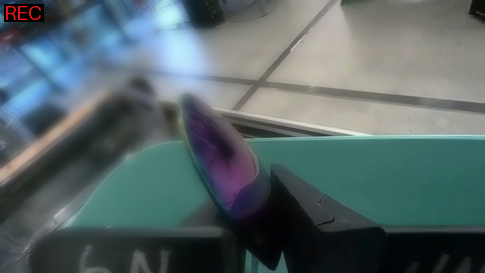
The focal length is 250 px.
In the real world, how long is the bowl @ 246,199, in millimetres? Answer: 44 mm
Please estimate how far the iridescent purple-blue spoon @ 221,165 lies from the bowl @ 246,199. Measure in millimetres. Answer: 12 mm
